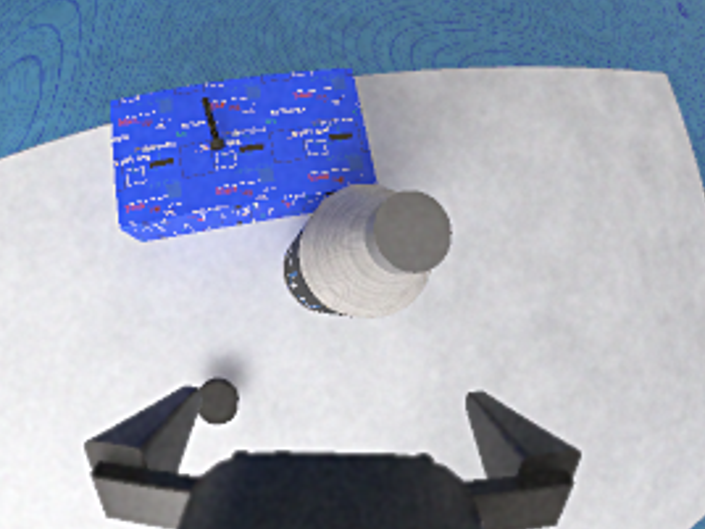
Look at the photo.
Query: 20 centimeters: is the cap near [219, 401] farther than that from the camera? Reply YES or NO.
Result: YES
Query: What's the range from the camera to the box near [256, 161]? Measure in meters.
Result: 0.268 meters
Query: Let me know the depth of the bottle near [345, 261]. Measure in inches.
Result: 7.2 inches
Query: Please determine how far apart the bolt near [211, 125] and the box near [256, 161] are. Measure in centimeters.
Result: 3.7 centimeters
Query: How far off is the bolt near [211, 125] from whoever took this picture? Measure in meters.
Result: 0.257 meters
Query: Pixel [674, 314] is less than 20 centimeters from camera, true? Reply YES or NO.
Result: NO
